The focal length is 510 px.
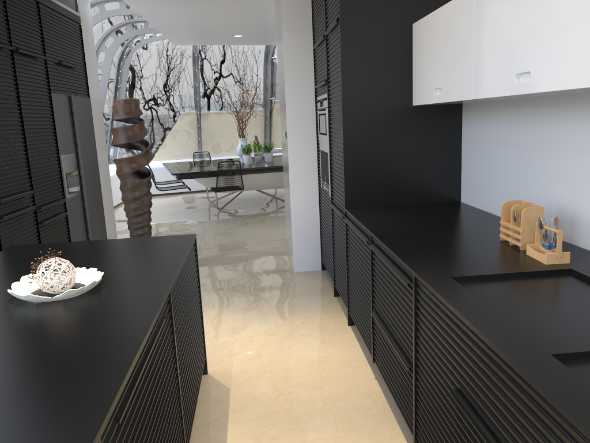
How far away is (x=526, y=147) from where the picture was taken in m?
2.66

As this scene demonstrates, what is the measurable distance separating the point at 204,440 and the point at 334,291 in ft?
6.71

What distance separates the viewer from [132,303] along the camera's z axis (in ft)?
5.90

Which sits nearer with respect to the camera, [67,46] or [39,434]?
[39,434]

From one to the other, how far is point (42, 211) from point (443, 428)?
3.63m

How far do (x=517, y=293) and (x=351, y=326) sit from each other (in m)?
1.97

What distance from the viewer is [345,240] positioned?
3554mm

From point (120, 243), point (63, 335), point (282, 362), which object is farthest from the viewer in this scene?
point (282, 362)

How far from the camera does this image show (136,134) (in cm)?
645

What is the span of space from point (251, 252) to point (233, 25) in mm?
3801

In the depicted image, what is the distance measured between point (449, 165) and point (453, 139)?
0.17m

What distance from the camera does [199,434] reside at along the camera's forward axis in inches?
97.1

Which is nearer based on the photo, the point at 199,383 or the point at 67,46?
the point at 199,383

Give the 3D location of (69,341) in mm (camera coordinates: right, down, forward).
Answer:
(-663, 351, 1502)

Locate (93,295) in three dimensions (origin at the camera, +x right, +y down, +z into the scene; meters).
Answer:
(-0.76, 0.27, 1.91)

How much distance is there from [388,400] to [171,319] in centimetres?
132

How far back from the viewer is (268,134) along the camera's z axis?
1161 cm

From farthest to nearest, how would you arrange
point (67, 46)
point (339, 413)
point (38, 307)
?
point (67, 46) > point (339, 413) > point (38, 307)

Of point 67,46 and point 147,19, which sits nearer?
point 67,46

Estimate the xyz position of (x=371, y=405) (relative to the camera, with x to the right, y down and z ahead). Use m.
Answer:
(0.40, 0.95, 2.64)

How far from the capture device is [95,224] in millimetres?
5436

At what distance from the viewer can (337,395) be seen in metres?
2.75

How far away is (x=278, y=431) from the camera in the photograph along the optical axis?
246 cm
